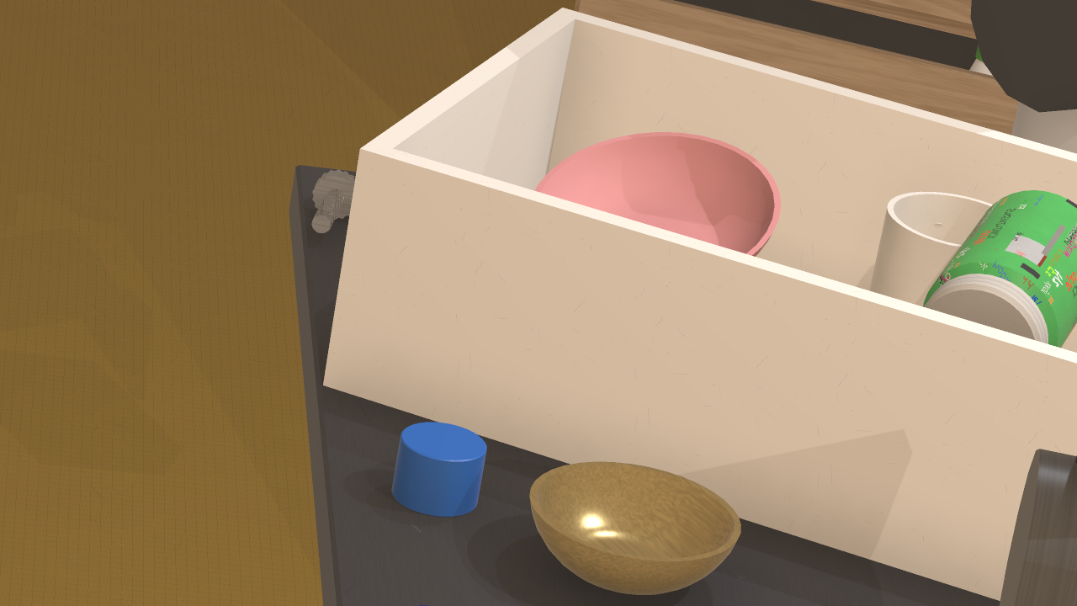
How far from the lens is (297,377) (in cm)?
361.8

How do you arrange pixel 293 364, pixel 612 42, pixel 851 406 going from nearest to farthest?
1. pixel 851 406
2. pixel 612 42
3. pixel 293 364

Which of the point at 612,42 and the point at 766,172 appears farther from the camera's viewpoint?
the point at 612,42

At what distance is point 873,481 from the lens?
5.821ft

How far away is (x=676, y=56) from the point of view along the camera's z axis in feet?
6.617

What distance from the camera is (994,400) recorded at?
174.1 cm

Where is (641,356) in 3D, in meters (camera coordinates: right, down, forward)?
(0.047, 0.024, 1.797)

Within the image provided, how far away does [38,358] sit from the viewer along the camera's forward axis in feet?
11.698

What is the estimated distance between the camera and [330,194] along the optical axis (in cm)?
203.6

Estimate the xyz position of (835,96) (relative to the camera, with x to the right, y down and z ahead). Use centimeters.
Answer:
(14.9, -10.3, 199.2)

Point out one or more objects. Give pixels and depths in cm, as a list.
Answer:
- jar [1016,269]: 177.4 cm
- bowl [632,526]: 176.0 cm

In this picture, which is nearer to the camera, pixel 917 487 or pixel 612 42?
pixel 917 487

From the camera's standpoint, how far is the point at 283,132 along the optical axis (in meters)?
4.173

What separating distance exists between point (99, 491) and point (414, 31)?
1293 millimetres

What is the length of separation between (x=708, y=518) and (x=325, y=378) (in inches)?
8.46

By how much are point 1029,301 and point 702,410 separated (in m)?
0.155

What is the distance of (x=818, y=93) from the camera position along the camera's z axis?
199.5 cm

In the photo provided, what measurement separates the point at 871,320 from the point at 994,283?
0.060 m
